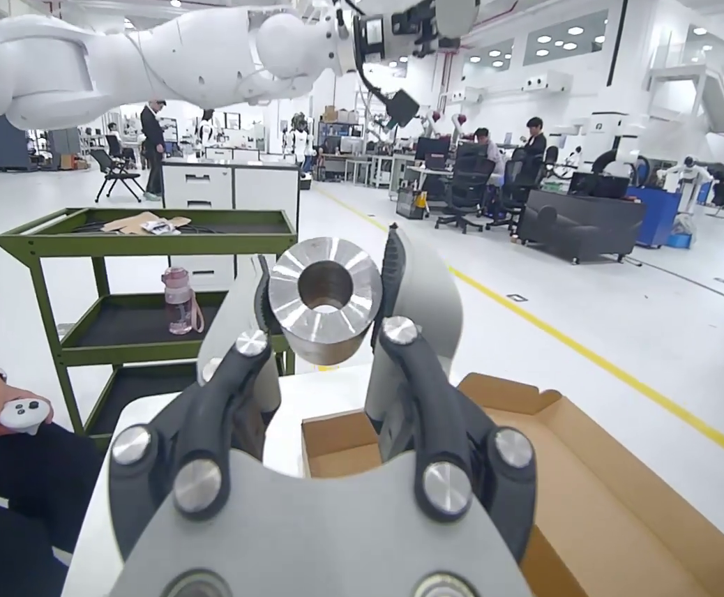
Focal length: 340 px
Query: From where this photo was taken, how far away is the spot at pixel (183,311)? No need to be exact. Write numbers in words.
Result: One hundred two centimetres.
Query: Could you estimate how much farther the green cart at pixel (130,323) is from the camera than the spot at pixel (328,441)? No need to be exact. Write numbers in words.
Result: Fifty-five centimetres.
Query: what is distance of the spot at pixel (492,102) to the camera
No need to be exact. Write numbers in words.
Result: Five hundred sixty centimetres.
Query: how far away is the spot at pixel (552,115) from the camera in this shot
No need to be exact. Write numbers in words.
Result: Five hundred twelve centimetres.
